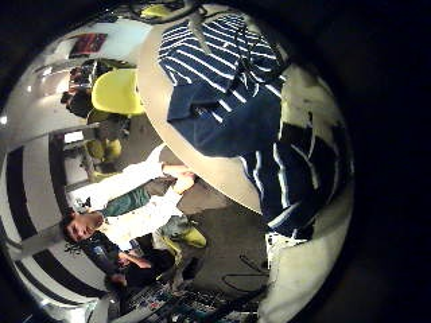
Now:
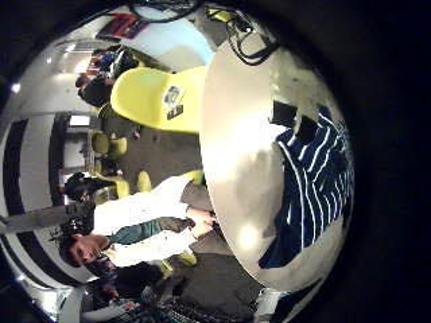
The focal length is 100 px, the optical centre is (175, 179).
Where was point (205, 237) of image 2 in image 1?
[190, 192]
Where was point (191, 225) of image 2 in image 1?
[173, 183]
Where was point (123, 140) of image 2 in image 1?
[116, 142]
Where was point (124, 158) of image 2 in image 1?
[121, 157]
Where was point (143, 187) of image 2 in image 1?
hidden
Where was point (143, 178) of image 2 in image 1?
hidden
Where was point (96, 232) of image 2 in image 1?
[92, 209]
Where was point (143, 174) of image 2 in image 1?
hidden
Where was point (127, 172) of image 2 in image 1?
hidden
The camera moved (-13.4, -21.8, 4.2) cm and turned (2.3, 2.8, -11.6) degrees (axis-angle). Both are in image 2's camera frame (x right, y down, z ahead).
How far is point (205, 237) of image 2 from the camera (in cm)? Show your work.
In image 1: (190, 192)
Lens distortion: too large to triangulate
Depth ~ 48.9 cm
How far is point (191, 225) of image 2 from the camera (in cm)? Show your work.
In image 1: (173, 183)
Lens distortion: small
Corrected for the turn = (173, 183) rotated by (-2.3, -2.8, 11.6) degrees = (167, 186)
Disparity in y = 186 - 225 = -39 px
Pixels from centre = 186 - 179 = 7 px
Depth = (focal length * move down - pixels from centre * move ahead) / disparity = (100 * (-21.8) - 7 * 4.2) / (-39) = (-2180 - 29.4) / (-39) = -2209.4 / (-39) = 56.7 cm
